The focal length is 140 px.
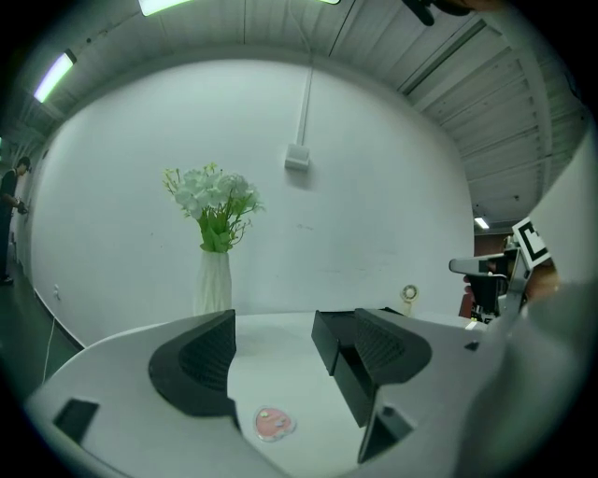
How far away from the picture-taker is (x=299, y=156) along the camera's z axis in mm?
482

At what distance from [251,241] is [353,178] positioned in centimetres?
50.4

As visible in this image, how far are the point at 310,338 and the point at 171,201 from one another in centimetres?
66.8

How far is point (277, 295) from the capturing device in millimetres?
481

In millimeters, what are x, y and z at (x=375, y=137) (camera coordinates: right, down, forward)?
(426, -575, 632)

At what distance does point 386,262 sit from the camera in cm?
58.8

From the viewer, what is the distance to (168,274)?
1.322ft

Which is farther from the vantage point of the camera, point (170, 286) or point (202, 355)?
point (170, 286)

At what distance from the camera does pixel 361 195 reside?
579mm

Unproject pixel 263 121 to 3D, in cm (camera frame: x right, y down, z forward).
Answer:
(-15.6, -52.8, 51.0)

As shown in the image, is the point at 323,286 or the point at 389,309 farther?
the point at 323,286

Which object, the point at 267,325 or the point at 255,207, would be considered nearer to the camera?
the point at 255,207

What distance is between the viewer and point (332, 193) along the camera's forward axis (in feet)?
1.802

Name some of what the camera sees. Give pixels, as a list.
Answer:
- compact [273, 423]

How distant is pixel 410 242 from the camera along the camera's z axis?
0.632 m

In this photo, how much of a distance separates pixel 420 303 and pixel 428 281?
5.62 inches

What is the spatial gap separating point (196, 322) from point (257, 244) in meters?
0.435

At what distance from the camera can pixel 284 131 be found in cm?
52.6
